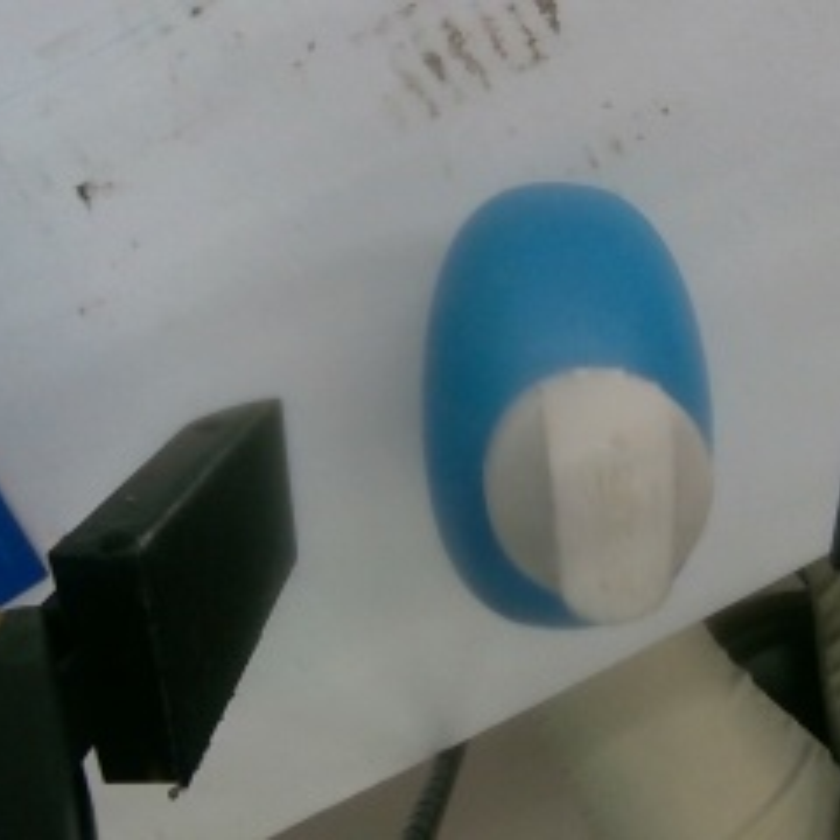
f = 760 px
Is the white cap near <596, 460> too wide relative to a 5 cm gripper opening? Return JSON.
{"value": false}
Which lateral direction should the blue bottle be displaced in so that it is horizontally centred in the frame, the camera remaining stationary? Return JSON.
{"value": "left"}
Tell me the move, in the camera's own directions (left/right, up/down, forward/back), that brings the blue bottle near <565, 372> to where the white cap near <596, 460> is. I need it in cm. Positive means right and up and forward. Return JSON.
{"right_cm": 0.3, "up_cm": -1.2, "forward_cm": -1.1}
